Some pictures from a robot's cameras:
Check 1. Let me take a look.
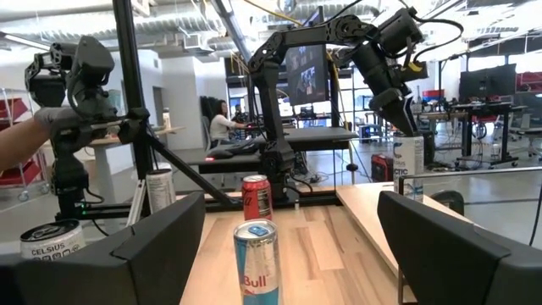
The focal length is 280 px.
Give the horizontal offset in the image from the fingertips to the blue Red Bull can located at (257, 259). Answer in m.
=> About 0.026 m left.
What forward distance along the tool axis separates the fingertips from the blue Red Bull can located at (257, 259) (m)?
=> Estimated 0.154 m.
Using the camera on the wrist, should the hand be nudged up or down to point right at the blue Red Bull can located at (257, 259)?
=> Go down.
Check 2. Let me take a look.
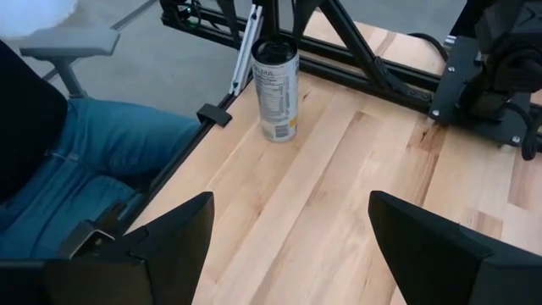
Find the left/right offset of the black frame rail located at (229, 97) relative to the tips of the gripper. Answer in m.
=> 0.086 m left, approximately.
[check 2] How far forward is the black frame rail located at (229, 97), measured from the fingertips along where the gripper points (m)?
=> Roughly 0.405 m ahead of the tips.
